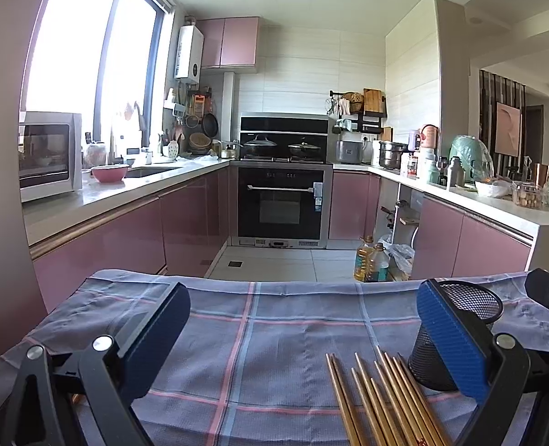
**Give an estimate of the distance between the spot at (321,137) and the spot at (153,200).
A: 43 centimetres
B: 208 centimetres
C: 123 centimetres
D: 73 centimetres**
B: 208 centimetres

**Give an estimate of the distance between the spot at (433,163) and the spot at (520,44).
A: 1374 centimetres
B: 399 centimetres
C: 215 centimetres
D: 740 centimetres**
C: 215 centimetres

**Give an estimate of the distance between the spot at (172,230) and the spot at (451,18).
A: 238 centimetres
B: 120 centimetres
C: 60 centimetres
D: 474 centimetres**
A: 238 centimetres

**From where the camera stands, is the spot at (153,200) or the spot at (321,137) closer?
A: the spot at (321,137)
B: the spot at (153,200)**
B: the spot at (153,200)

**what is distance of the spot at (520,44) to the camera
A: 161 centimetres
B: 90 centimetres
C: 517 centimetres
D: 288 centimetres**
A: 161 centimetres

